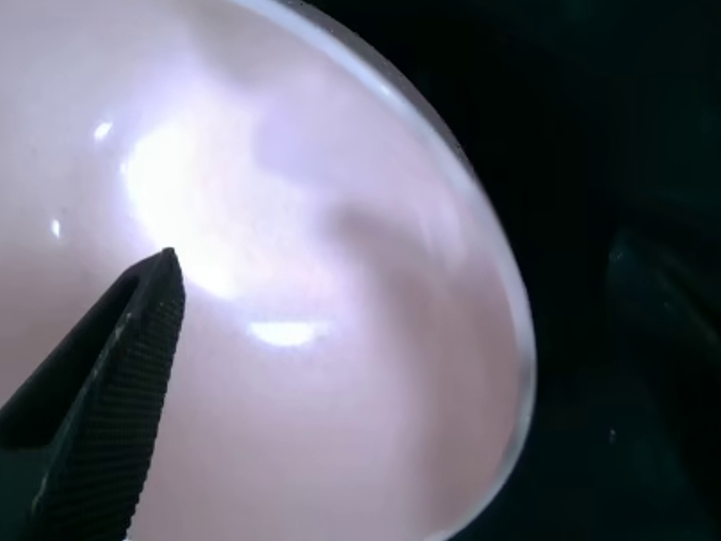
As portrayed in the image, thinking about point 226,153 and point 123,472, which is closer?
point 123,472

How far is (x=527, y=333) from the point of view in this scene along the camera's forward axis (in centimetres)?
10.0

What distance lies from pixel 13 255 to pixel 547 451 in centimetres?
17.7

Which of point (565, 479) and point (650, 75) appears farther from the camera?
point (565, 479)

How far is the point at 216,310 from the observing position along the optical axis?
7.15 inches

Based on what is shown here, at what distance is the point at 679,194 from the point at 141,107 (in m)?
0.139

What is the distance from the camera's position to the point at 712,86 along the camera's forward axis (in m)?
0.130

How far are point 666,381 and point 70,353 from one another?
0.320 feet

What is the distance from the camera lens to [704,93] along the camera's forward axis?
131mm

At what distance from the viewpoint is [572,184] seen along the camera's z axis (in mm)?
148

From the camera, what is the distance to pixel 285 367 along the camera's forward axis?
0.179 metres

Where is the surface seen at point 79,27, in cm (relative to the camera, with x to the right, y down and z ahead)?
(-6.2, -5.4, 12.5)

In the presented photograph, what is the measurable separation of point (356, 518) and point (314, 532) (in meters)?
0.013

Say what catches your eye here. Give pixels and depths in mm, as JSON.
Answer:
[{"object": "pink bowl", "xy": [323, 404], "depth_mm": 172}]

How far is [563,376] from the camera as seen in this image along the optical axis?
7.07 inches

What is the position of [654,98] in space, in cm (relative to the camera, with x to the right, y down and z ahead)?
(6.8, -4.0, 13.4)

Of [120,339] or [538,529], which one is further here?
[538,529]

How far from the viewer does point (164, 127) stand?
0.508ft
